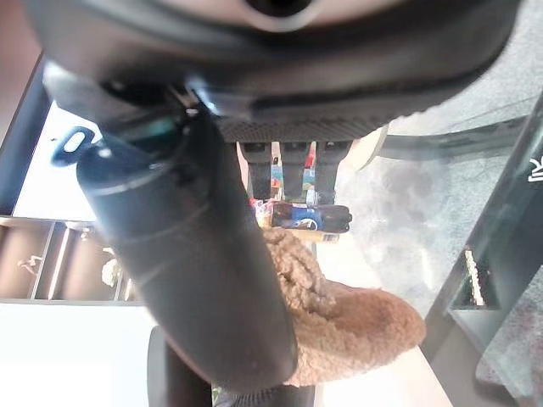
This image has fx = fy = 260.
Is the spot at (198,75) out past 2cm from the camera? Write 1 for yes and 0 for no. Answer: 1
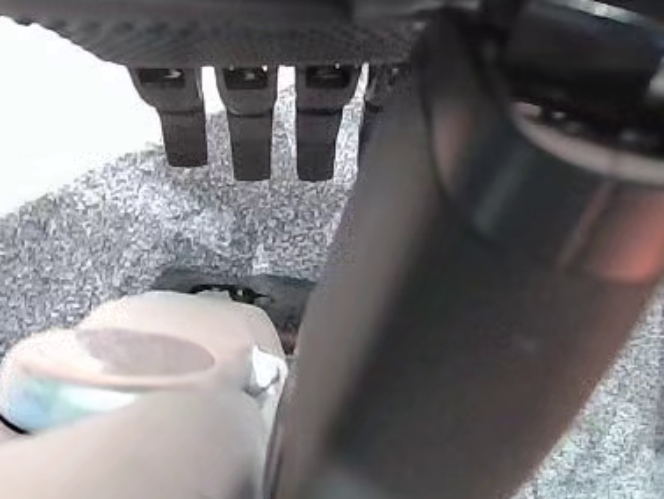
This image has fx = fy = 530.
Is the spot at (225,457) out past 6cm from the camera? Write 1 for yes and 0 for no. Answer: 1
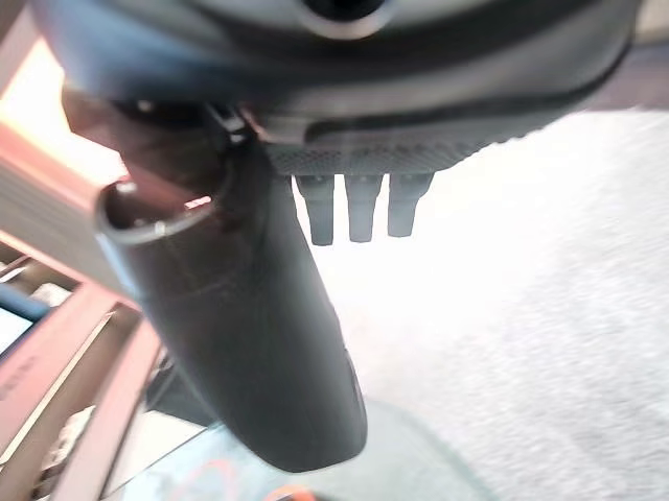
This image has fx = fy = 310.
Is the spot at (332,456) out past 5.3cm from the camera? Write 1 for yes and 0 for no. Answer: 1
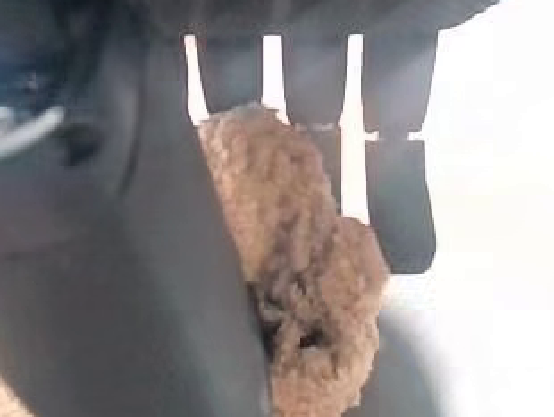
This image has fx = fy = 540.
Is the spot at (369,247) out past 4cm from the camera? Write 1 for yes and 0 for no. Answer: 1
